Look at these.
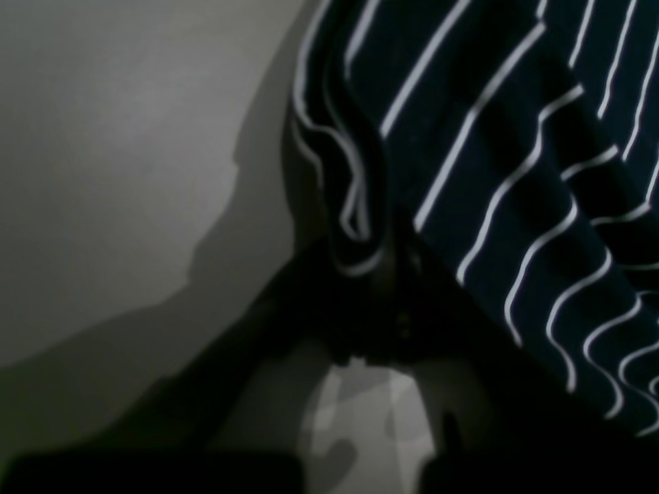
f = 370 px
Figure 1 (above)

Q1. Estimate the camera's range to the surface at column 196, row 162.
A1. 103 mm

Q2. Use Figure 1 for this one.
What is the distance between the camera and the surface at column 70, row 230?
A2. 96 mm

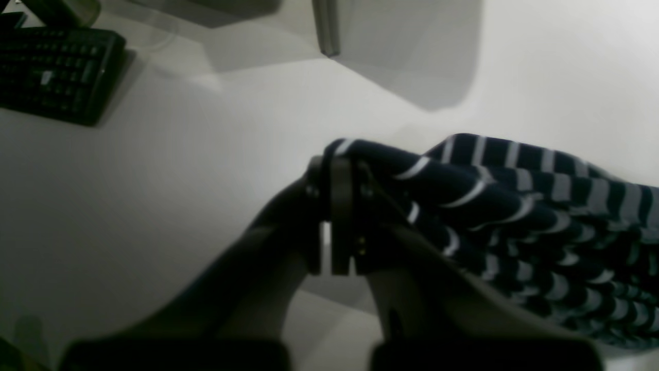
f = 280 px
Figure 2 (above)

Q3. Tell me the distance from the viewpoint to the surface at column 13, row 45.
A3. 384 mm

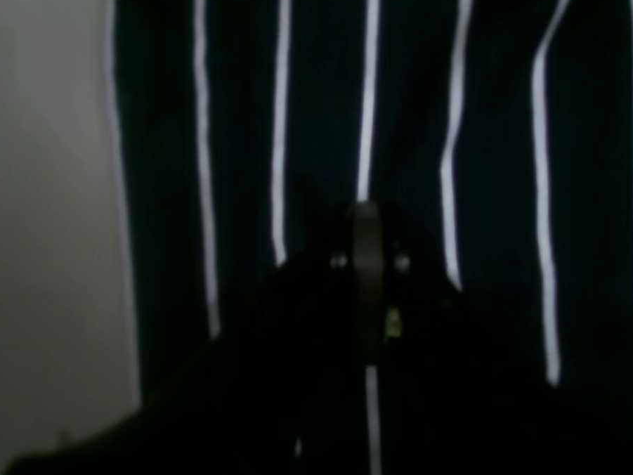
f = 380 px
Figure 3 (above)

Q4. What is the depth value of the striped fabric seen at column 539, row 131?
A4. 120 mm

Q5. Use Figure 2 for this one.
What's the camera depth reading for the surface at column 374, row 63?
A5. 346 mm

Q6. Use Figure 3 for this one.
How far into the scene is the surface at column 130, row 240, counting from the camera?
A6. 139 mm

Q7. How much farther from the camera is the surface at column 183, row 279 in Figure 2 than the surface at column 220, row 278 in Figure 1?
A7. 184 mm

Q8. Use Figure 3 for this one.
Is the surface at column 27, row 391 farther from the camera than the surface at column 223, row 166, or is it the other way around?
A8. the surface at column 27, row 391

